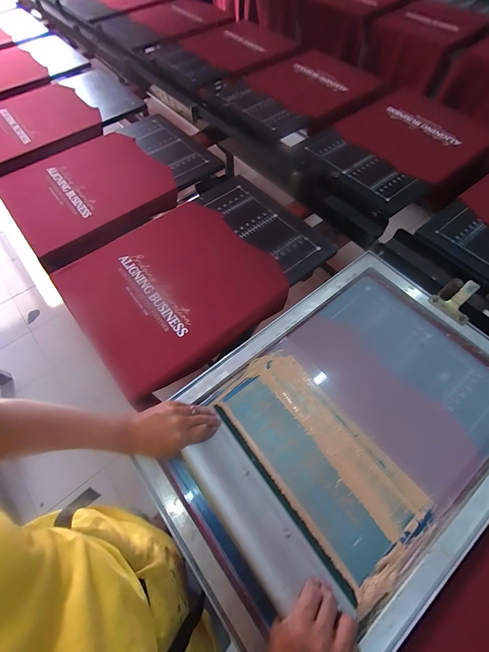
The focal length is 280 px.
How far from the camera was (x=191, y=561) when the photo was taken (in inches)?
15.74

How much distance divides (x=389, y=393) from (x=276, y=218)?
51.1cm

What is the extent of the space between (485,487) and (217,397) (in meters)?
0.458

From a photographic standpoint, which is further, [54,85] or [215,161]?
[54,85]

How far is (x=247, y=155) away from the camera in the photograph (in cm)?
97.9

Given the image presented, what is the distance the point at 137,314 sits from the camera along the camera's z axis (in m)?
0.623

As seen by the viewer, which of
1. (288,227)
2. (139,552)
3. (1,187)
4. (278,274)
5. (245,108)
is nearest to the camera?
(139,552)

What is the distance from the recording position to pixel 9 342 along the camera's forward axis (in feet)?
4.774

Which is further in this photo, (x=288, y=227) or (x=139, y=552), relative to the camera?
(x=288, y=227)

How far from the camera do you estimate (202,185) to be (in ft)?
2.797

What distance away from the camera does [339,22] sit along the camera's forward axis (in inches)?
58.23

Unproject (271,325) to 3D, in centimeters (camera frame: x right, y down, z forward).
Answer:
(5.7, 0.1, 57.6)

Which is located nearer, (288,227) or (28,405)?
(28,405)

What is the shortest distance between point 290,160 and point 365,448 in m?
0.909

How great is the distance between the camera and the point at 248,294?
0.648 metres

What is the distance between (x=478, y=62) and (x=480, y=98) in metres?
0.135

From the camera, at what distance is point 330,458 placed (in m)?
0.474

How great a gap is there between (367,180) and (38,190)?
958 mm

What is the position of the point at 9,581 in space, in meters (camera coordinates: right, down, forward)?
(-0.173, 0.188, 0.199)

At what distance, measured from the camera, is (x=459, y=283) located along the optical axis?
56.6cm

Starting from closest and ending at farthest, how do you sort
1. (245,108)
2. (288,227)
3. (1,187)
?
(288,227), (1,187), (245,108)

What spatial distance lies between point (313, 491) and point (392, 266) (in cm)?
50.6

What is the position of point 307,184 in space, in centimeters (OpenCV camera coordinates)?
(17.2, -38.4, 77.8)
